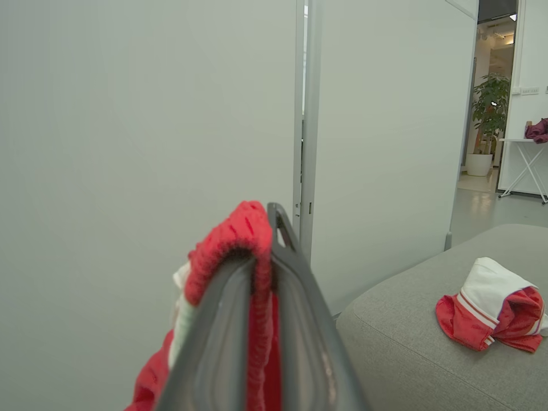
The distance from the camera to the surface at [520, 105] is 338 cm.
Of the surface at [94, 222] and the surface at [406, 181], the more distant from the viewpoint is the surface at [406, 181].
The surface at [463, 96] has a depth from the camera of 124 cm.
